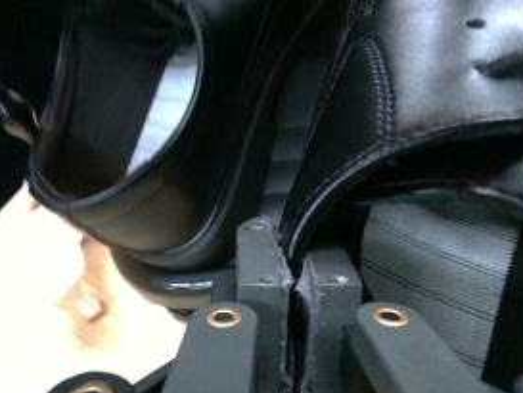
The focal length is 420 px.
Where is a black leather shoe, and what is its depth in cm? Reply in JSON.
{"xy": [163, 209], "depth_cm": 17.5}
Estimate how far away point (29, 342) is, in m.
0.36
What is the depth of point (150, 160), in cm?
15.6
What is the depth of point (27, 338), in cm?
36.6
